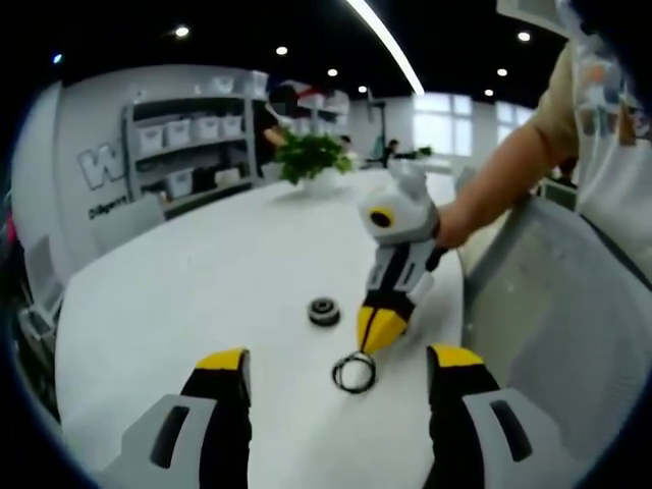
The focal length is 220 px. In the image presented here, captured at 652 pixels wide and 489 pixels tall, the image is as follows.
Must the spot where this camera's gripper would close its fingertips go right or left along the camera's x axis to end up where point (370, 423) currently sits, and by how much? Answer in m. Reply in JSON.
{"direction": "right", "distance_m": 0.030}

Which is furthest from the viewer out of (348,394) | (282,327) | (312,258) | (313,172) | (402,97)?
(402,97)

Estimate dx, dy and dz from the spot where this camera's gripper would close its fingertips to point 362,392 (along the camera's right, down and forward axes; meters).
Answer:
(0.025, 0.086, 0.069)

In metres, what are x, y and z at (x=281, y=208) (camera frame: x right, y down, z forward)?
(-0.202, -0.162, 0.809)

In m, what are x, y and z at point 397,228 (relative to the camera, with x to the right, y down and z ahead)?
(0.066, -0.022, 0.219)

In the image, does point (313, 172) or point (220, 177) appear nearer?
point (313, 172)

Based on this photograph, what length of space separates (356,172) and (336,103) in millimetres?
3161

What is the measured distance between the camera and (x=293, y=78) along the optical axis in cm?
305.3

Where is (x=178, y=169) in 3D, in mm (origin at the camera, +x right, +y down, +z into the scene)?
(-1891, -982, 2010)

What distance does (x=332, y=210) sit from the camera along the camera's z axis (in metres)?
0.736

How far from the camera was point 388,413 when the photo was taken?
160 mm

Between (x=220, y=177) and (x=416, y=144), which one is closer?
(x=220, y=177)

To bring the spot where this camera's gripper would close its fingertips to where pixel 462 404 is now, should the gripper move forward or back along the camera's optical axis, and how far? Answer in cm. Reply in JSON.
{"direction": "back", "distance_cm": 6.2}

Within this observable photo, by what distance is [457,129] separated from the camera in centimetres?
376.8

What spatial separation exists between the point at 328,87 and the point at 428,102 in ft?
7.588

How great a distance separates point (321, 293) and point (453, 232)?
0.214 metres

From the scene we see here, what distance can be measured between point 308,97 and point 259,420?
404.3 cm

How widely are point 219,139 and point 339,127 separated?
297.0 cm

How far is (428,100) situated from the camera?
3809 millimetres

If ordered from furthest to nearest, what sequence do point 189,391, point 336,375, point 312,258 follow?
point 312,258 > point 336,375 > point 189,391

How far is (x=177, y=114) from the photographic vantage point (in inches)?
65.38

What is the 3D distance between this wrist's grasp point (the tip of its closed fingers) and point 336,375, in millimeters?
118

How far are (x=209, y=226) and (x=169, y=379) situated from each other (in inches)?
24.82

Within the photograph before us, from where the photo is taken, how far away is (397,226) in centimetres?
21.8

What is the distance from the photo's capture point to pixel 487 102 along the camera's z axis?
3106 millimetres

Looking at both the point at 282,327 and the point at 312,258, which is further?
the point at 312,258

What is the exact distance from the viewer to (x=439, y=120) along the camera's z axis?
389.7 centimetres
